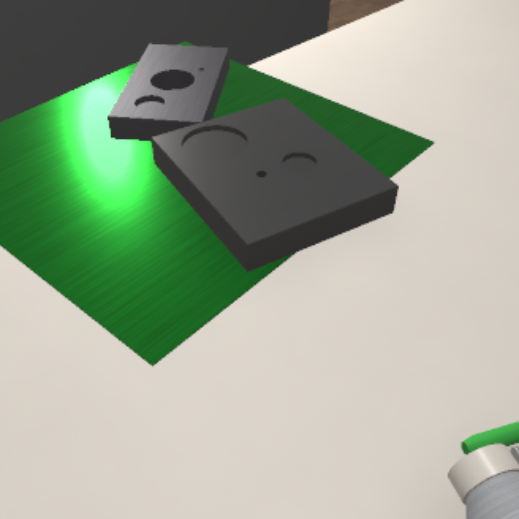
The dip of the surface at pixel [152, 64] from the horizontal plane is 0 degrees.
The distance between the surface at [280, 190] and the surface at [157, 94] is 18cm.
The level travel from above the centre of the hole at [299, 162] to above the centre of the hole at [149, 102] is 16cm.
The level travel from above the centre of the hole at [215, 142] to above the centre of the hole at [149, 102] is 9cm.
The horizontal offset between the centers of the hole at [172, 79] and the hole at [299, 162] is 18cm.
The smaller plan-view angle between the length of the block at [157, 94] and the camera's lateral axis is 83 degrees.
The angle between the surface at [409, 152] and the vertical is 88 degrees.
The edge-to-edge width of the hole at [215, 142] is 5cm.
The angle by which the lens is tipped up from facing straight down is 48 degrees.
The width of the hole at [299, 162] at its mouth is 3cm.
